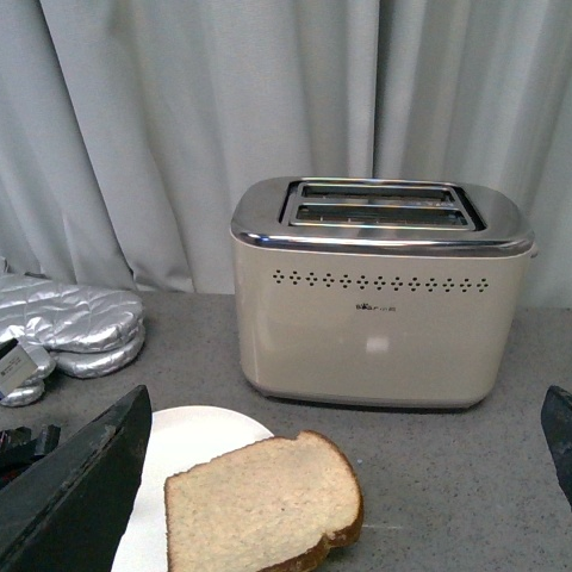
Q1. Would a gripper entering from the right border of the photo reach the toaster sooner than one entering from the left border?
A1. yes

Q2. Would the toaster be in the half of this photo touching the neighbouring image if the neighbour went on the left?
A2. no

